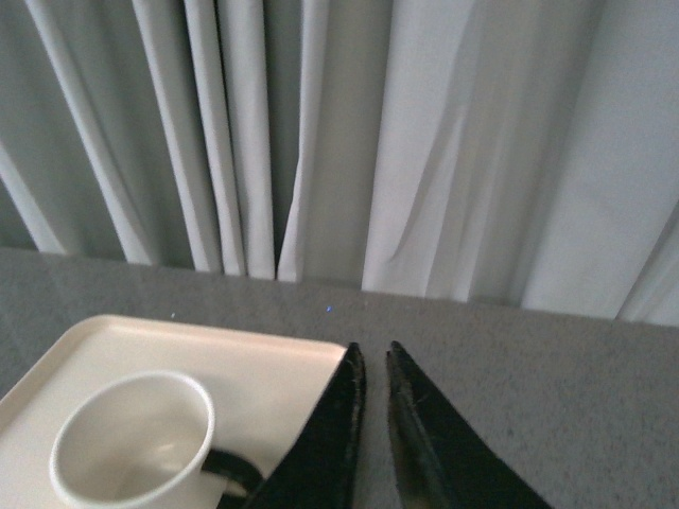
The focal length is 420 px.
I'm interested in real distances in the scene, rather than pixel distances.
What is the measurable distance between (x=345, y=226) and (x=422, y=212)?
107 millimetres

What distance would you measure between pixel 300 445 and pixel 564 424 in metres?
0.38

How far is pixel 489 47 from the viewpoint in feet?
1.06

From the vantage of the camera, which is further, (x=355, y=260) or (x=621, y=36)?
(x=355, y=260)

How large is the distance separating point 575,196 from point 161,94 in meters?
0.41

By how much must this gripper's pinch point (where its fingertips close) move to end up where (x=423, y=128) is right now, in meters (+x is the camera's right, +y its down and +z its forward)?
(0.064, -0.135, 0.261)

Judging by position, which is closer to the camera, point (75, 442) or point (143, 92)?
point (75, 442)

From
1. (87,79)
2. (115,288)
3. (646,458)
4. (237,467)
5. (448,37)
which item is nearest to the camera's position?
(237,467)

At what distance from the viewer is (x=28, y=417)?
1.202ft

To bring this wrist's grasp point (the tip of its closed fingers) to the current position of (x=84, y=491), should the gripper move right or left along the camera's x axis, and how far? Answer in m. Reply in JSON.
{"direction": "left", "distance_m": 0.169}

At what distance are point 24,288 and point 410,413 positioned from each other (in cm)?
60.3

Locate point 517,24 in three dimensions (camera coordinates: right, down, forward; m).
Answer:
(0.135, -0.179, 0.320)

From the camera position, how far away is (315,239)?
502 millimetres

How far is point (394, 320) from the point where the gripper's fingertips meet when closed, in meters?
0.38

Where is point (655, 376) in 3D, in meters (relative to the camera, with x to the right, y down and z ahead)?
(0.308, 0.115, 0.409)

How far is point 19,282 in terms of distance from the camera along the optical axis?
0.53m

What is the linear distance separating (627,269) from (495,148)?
18.9 centimetres

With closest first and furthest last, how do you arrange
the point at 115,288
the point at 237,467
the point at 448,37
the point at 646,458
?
the point at 237,467, the point at 448,37, the point at 646,458, the point at 115,288

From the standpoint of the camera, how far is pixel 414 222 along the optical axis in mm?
432

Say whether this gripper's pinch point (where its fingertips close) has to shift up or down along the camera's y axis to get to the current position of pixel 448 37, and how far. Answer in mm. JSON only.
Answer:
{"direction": "up", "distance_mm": 189}

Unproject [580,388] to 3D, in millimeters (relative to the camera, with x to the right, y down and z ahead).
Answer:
(229, 123, 398)

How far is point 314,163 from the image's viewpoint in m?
0.44

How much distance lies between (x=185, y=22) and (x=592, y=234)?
435 mm

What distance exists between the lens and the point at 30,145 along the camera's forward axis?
498mm

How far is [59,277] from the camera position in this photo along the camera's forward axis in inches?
21.42

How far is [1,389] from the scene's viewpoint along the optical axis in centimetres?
39.3

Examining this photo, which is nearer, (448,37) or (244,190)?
(448,37)
